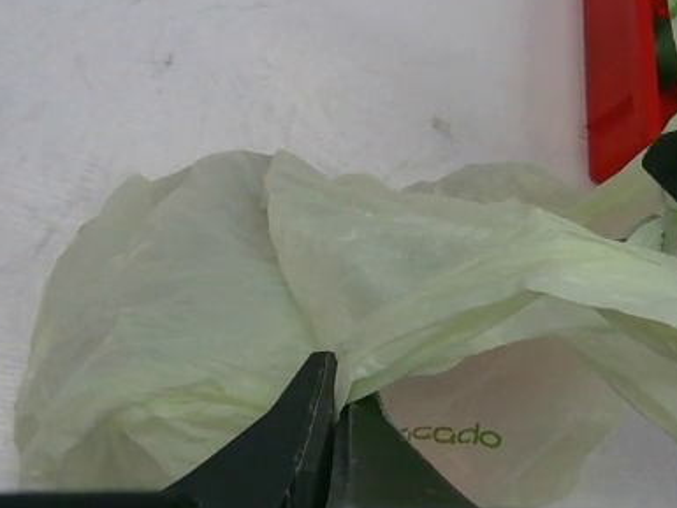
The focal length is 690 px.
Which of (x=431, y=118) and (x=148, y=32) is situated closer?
(x=148, y=32)

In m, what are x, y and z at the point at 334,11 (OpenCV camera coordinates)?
(-0.002, -0.171, 0.499)

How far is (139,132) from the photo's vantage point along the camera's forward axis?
15.74 inches

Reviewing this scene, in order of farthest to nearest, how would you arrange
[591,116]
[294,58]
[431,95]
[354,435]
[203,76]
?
[591,116], [431,95], [294,58], [203,76], [354,435]

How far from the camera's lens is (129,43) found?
419mm

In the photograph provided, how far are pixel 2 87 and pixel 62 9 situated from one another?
64mm

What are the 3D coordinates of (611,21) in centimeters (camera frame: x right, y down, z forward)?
(22.6, -19.2, 57.5)

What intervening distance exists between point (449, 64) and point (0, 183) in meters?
0.325

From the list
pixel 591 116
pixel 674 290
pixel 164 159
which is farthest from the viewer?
pixel 591 116

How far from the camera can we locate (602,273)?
0.117 m

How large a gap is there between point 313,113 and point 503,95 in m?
0.171

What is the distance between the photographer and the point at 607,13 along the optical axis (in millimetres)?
585

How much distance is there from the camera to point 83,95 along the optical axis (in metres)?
0.394

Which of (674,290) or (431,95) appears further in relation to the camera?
(431,95)

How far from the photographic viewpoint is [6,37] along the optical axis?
0.387 m

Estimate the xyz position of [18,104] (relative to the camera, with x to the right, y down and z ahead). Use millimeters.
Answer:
(-170, -79, 376)

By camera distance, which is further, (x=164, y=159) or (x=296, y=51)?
(x=296, y=51)

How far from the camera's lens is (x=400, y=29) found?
520 millimetres

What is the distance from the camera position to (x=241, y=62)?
44.8 centimetres

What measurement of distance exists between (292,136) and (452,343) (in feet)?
1.100

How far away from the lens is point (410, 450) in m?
0.092

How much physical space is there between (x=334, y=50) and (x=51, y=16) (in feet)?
0.590

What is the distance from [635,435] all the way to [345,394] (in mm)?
425
